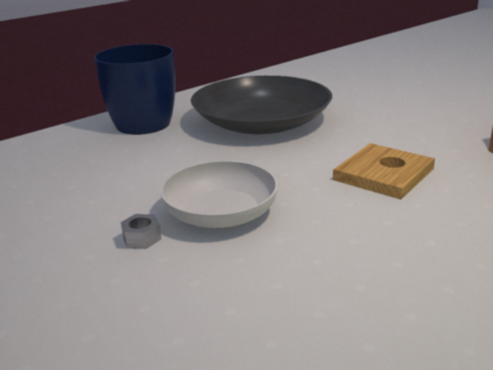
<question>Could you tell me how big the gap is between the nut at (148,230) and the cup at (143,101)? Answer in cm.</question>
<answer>18.6</answer>
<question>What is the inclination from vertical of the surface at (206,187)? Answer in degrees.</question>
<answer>60</answer>
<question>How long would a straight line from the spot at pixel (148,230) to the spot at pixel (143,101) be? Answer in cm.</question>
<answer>21.2</answer>
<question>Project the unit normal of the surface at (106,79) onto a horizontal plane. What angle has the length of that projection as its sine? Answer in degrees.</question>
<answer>88</answer>
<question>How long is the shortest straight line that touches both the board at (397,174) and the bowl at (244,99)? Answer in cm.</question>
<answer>6.3</answer>
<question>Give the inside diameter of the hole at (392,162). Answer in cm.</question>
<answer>2.2</answer>
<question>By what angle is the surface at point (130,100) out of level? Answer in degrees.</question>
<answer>84</answer>
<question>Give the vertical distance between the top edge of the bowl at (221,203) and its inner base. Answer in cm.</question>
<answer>1.9</answer>
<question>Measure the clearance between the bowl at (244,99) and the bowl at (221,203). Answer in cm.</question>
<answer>7.5</answer>
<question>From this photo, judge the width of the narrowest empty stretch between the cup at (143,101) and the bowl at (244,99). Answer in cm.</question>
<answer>1.8</answer>
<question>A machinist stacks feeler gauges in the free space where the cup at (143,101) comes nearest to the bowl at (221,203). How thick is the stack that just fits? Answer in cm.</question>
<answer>13.6</answer>
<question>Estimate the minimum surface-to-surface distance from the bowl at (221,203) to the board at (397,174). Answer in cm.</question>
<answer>6.1</answer>
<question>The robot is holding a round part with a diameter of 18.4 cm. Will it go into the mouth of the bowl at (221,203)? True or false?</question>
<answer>False</answer>
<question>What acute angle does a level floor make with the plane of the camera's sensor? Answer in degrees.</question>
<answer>63</answer>
